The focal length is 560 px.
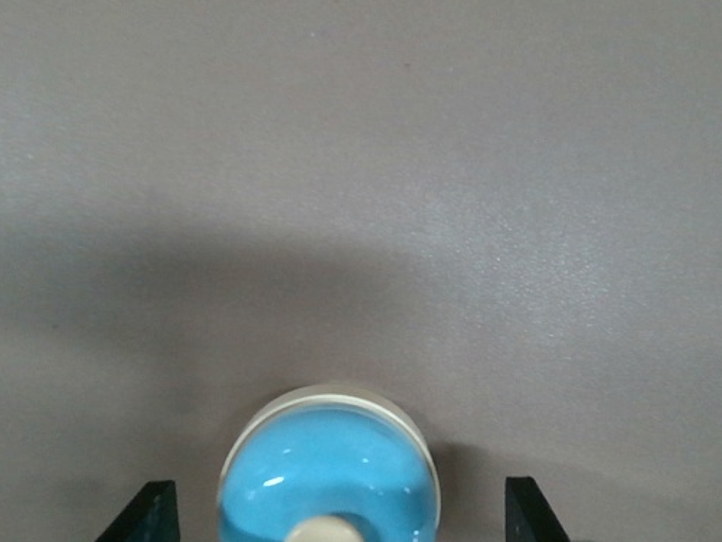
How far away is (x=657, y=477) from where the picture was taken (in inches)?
6.56

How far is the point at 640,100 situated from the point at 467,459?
0.120m

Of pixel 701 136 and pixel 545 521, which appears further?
pixel 701 136

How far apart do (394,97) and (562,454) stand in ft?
0.391

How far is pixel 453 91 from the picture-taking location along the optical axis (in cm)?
16.6

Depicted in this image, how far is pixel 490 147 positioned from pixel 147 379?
0.123m

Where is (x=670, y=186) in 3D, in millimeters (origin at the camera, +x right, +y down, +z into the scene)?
(94, -26, 166)

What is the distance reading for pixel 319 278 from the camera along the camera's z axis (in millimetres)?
165

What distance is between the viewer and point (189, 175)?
0.541 feet

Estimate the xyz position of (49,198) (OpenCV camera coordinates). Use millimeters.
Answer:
(-90, -21, 164)

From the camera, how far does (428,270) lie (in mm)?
166

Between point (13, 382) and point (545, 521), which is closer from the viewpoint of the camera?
point (545, 521)

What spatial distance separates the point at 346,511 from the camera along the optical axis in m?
0.131

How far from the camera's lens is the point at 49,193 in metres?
0.164

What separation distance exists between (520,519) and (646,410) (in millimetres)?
64

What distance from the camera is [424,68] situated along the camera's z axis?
165 millimetres

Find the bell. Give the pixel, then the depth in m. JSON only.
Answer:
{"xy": [333, 480], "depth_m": 0.133}
